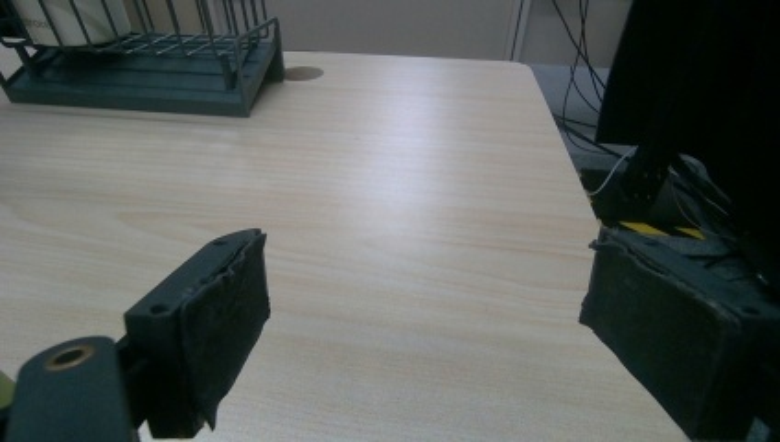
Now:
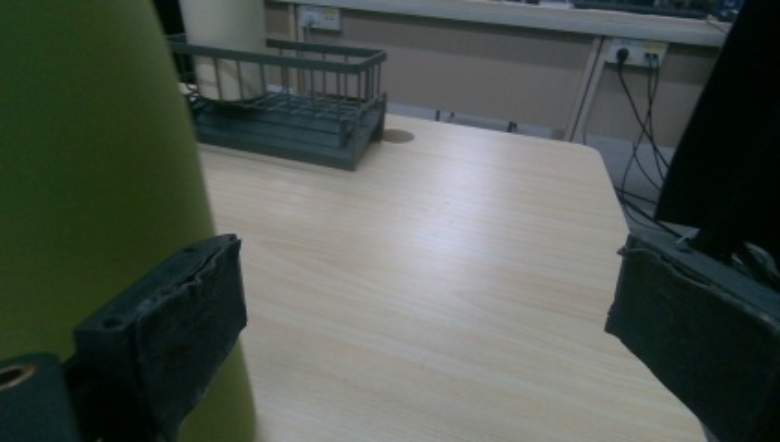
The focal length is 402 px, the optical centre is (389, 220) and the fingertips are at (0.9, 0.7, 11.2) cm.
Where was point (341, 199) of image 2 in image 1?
[233, 152]
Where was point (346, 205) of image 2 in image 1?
[240, 157]
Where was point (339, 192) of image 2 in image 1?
[230, 144]
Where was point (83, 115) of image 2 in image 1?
out of view
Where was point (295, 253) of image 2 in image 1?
[164, 222]
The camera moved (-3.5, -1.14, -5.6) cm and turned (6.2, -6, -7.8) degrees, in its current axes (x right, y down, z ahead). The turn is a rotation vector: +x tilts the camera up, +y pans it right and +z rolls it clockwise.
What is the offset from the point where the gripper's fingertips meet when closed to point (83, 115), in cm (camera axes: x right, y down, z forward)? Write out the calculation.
Same point in image 1: out of view, so can't triangulate
Depth: about 8.1 cm
Right of the camera = (x - centre x) * depth / focal length = (83 - 389) * 8.1 / 402 = -6.2 cm
Down from the camera = (y - centre y) * depth / focal length = (115 - 220) * 8.1 / 402 = -2.1 cm
Offset = (right, down, depth) - fingertips = (-6.2, -2.1, 8.1) - (0.9, 0.7, 11.2) = (-7.1, -2.8, -3.1) cm
Would closing now pinch that exact spot? no
